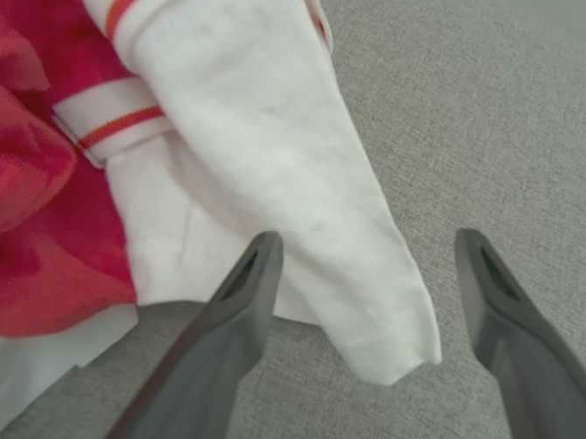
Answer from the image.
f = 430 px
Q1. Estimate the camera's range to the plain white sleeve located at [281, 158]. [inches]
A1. Somewhere near 4.1 in.

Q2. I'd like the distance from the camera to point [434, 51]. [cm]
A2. I'd estimate 22.9 cm.

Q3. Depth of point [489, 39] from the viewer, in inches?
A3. The depth is 9.8 in.

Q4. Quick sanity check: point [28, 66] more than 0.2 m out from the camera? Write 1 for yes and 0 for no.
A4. 0

